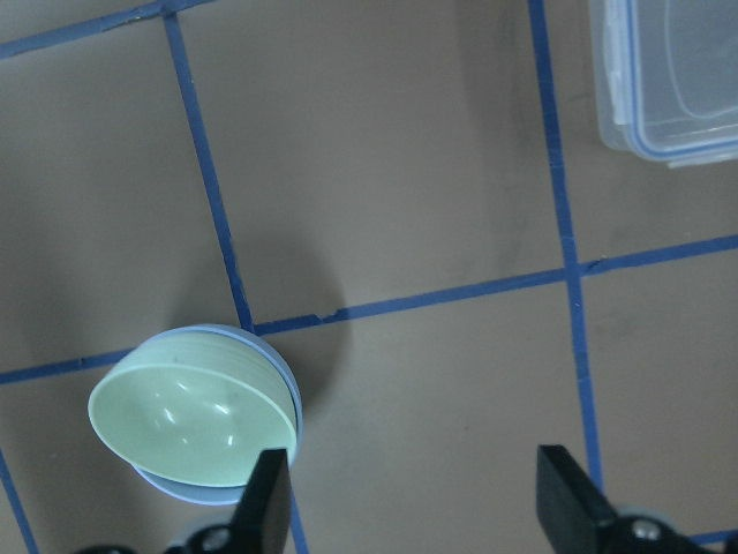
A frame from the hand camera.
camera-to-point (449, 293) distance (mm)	393
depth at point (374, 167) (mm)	377
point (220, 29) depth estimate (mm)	363
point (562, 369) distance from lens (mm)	400
